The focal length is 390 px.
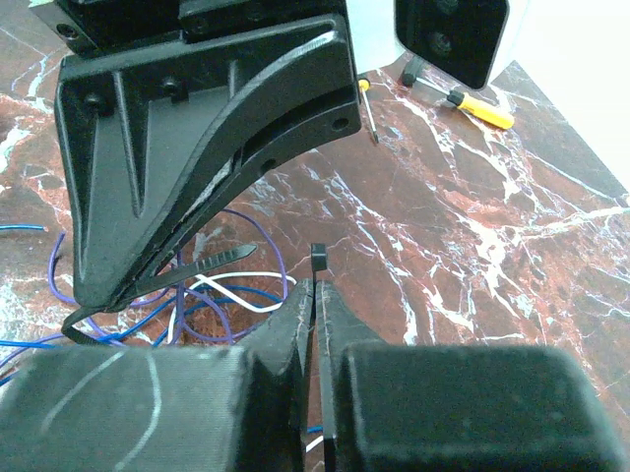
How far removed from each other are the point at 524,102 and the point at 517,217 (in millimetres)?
268

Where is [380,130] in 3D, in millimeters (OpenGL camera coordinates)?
(59, 103, -365)

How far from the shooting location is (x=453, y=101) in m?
0.442

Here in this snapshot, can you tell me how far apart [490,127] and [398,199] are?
221 millimetres

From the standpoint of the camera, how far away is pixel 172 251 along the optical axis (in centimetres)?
13.8

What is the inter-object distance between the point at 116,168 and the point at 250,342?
0.090m

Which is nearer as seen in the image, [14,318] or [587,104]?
[14,318]

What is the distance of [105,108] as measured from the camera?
141 millimetres

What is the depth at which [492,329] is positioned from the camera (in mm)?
266

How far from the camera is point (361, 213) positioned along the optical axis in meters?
0.289

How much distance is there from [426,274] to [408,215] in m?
0.054

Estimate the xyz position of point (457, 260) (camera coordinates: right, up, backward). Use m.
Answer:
(0.107, -0.016, -0.296)

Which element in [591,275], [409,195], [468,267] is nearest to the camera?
[468,267]

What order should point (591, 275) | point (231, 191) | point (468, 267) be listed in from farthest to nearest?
point (591, 275), point (468, 267), point (231, 191)

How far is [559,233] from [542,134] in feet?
0.622

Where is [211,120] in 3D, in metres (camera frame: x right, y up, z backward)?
(-0.036, 0.040, -0.131)

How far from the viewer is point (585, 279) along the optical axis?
340 mm

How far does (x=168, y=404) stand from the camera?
0.032 metres

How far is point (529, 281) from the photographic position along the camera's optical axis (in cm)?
31.2

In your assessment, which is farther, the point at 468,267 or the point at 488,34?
the point at 468,267

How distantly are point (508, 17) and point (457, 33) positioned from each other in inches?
0.76

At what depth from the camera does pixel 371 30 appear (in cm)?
13.9
